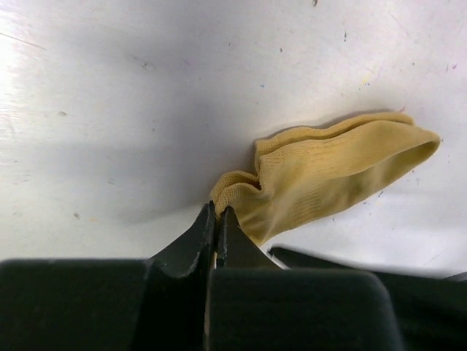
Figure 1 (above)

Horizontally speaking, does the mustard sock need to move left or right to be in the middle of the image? Left
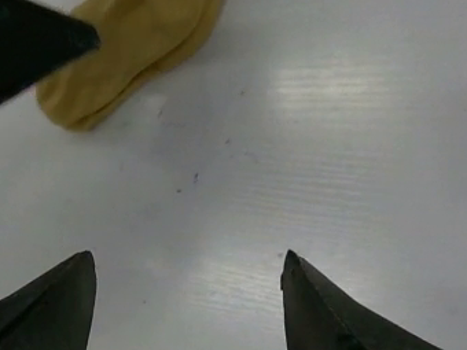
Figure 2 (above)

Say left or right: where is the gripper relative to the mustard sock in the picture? Right
